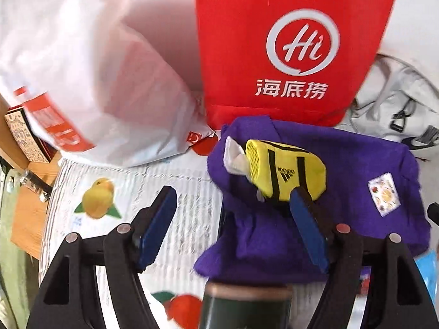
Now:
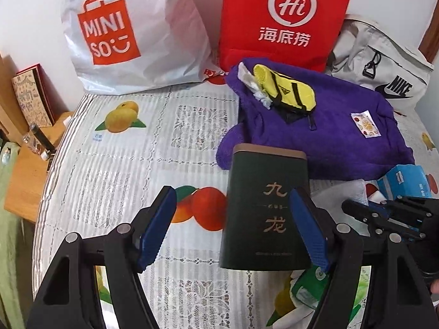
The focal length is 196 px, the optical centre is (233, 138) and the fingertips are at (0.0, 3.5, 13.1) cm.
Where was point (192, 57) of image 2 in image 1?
[163, 131]
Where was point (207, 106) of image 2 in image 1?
[188, 191]
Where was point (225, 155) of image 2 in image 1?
[204, 272]
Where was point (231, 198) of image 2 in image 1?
out of view
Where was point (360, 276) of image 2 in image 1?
out of view
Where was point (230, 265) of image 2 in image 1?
out of view
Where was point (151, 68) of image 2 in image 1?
[114, 155]
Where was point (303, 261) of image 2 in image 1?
out of view
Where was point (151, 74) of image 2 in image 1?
[116, 159]
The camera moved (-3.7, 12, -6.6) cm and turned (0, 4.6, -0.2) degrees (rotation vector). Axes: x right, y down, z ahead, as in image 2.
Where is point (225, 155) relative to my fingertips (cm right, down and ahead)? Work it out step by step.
Match in image 1: (204, 272)
Lens distortion: too large to triangulate
Depth ≈ 22.6 cm
Right of the camera = (x − centre x) × depth ÷ focal length = (225 − 233) × 22.6 ÷ 196 = -0.9 cm
Down from the camera = (y − centre y) × depth ÷ focal length = (155 − 138) × 22.6 ÷ 196 = 2.0 cm
From the fingertips = (right, down, depth) − fingertips = (-0.9, 2.0, 22.6) − (0.0, 3.5, 13.1) = (-0.9, -1.5, 9.5) cm
If I closed now, would that point be between the fingertips? no
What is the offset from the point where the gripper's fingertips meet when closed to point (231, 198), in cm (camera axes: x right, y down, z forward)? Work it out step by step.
Match in image 1: out of view, so can't triangulate
Depth ≈ 16.3 cm
Right of the camera = (x − centre x) × depth ÷ focal length = (231 − 233) × 16.3 ÷ 196 = -0.2 cm
Down from the camera = (y − centre y) × depth ÷ focal length = (198 − 138) × 16.3 ÷ 196 = 5.0 cm
From the fingertips = (right, down, depth) − fingertips = (-0.2, 5.0, 16.3) − (0.0, 3.5, 13.1) = (-0.2, 1.5, 3.2) cm
If I closed now, would that point be between the fingertips? no
